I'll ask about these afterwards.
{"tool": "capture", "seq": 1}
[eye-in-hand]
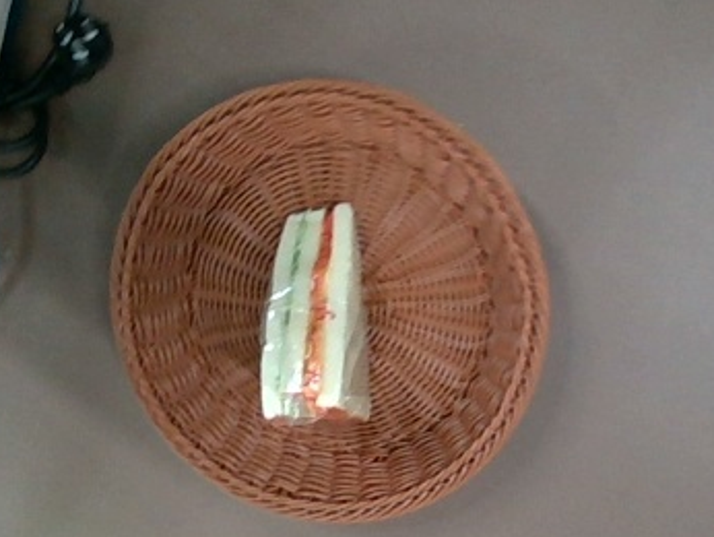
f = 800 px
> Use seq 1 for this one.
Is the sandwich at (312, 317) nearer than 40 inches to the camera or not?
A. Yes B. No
A
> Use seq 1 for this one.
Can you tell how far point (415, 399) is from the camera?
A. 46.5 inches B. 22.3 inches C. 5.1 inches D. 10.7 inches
B
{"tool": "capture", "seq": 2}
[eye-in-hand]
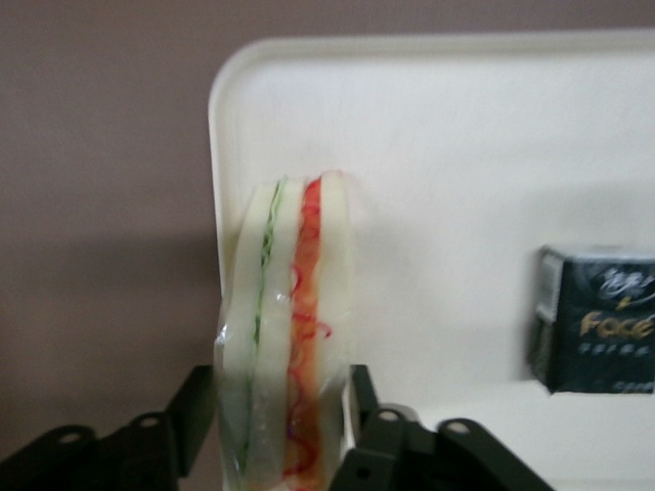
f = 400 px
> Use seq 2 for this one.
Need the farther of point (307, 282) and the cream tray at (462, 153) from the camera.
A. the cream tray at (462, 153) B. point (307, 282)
A
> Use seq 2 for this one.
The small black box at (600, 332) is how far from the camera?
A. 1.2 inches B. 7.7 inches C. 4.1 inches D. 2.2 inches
B
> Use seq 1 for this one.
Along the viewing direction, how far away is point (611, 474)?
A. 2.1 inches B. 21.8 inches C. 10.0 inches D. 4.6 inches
B
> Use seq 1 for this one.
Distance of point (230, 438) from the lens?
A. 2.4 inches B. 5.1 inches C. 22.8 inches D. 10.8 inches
C
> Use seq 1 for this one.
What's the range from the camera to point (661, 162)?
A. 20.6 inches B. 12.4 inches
A
